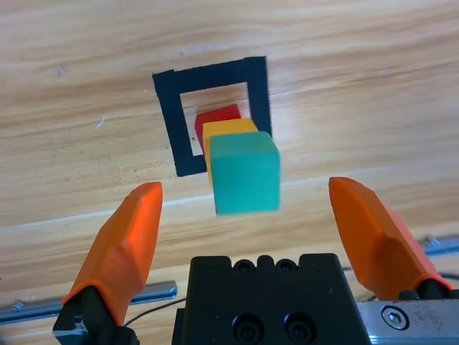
The real width of the green cube is roughly 1.5in.
The green cube sits 6.5in from the camera.
